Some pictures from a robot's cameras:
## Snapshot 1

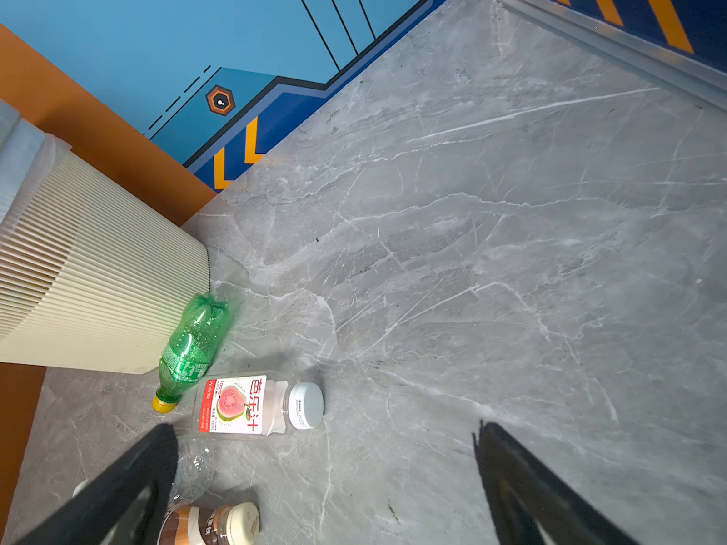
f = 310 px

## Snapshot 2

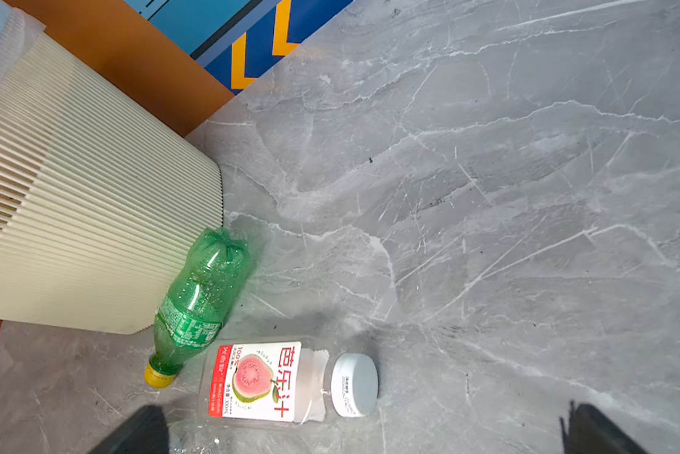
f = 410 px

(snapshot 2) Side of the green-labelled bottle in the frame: left.
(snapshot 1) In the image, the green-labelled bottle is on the left.
